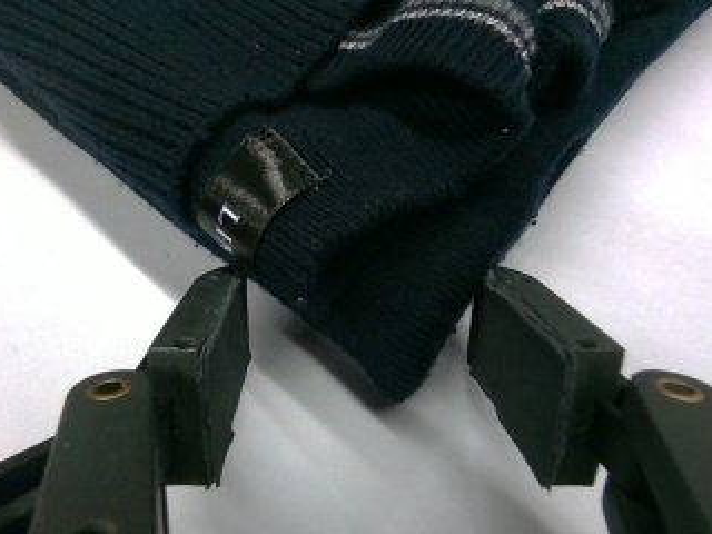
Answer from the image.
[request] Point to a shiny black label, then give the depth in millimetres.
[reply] column 252, row 190, 89 mm
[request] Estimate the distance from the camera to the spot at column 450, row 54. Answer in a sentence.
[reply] That's 91 mm.
